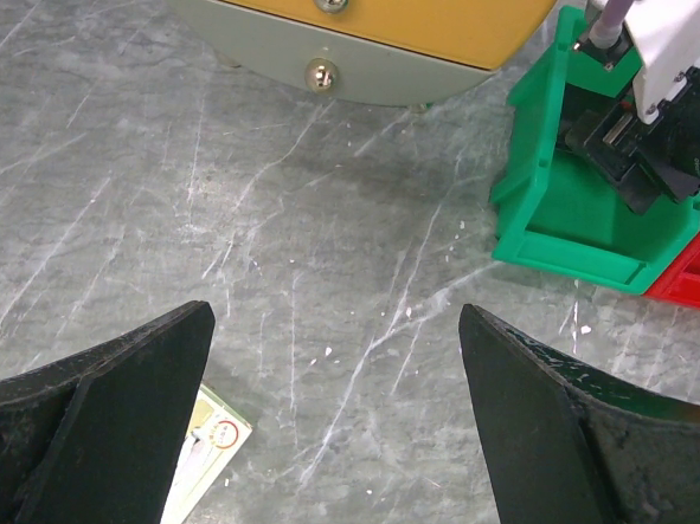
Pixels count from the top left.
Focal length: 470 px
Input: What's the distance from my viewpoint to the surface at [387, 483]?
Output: 329 mm
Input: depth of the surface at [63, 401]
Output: 78 mm
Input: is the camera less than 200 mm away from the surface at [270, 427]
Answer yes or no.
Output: no
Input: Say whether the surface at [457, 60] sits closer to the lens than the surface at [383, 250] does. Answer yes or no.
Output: yes
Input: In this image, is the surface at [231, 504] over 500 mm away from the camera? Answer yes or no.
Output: no
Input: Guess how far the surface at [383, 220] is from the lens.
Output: 363 mm
